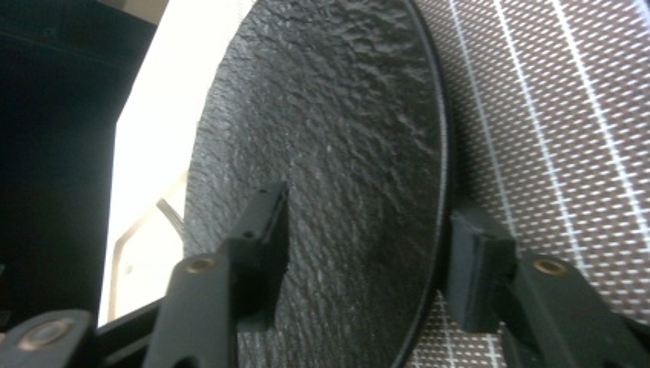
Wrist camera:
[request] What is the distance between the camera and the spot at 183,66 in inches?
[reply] About 15 inches.
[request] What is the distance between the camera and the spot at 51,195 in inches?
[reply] About 51 inches.
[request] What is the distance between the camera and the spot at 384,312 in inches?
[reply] About 4 inches.
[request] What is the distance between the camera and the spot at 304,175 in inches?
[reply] About 6 inches.
